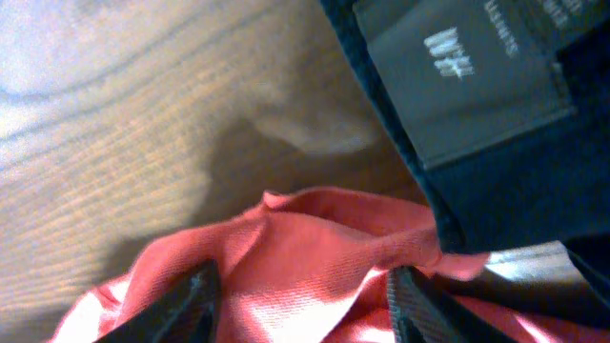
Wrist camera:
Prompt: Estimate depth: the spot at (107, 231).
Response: 178 millimeters.

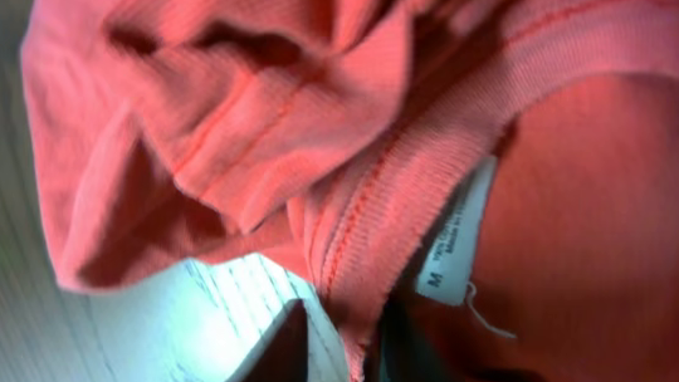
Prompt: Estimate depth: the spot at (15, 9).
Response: 213 millimeters.

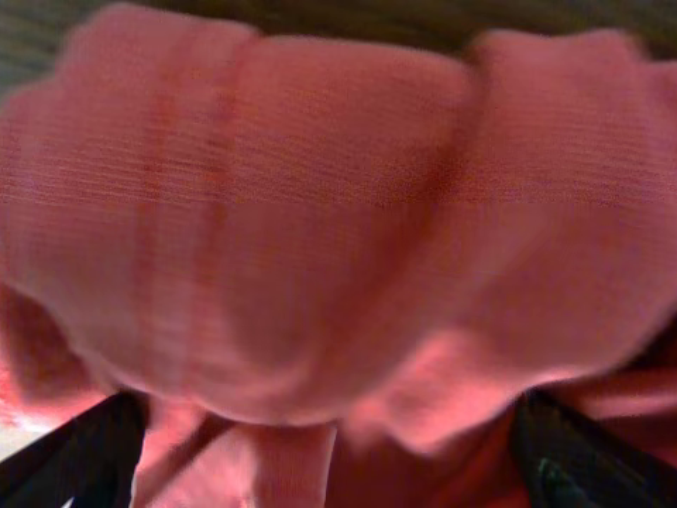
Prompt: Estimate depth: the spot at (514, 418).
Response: 96 millimeters.

